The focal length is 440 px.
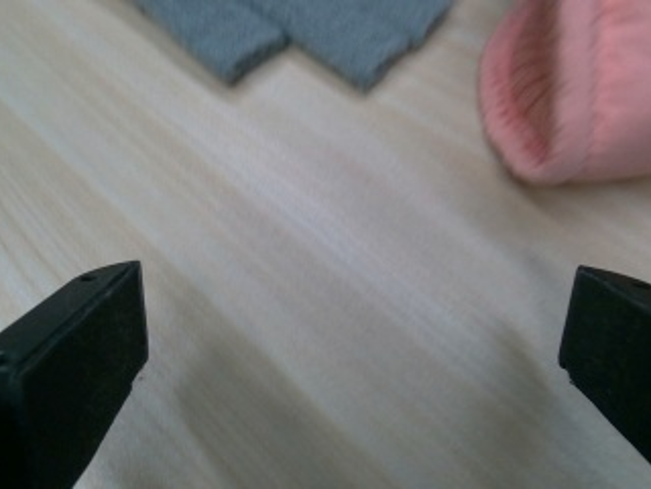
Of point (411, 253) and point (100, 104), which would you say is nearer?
point (411, 253)

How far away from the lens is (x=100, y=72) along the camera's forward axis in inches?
5.71

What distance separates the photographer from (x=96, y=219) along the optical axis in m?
0.12

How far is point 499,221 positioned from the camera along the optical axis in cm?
12.2

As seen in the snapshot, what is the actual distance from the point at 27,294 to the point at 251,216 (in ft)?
0.20

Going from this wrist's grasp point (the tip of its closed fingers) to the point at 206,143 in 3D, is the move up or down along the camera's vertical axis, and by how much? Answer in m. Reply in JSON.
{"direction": "up", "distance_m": 0.037}

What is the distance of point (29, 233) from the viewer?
0.12 meters

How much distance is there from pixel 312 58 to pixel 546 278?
0.10 m

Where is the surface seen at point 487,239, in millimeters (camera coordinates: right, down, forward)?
(43, -1, 120)

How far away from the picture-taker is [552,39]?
0.10 metres

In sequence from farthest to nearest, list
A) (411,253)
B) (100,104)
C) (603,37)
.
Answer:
(100,104)
(411,253)
(603,37)

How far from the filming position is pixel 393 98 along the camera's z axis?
14.0cm

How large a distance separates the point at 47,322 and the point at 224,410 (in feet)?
0.17

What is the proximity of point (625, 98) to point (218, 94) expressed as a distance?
109 millimetres

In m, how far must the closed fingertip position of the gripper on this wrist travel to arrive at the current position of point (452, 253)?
0.03

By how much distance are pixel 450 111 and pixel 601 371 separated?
88mm

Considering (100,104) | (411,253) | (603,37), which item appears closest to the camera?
(603,37)

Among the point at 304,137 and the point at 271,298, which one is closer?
the point at 271,298

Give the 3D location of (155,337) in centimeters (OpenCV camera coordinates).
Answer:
(-4.3, 2.3, 10.9)

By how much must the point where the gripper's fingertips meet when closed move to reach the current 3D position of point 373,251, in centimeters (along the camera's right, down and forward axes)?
(0.8, -0.5, 0.6)

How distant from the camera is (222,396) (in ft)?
0.34

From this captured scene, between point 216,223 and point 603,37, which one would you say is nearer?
point 603,37

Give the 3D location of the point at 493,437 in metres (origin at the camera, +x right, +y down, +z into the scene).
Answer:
(0.037, 0.043, 0.099)

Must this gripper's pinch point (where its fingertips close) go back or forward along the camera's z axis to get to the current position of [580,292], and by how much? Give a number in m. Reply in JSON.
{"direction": "back", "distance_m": 0.031}

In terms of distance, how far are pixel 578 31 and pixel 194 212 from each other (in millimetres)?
101

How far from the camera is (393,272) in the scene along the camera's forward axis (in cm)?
11.6

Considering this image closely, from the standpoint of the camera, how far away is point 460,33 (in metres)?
0.15
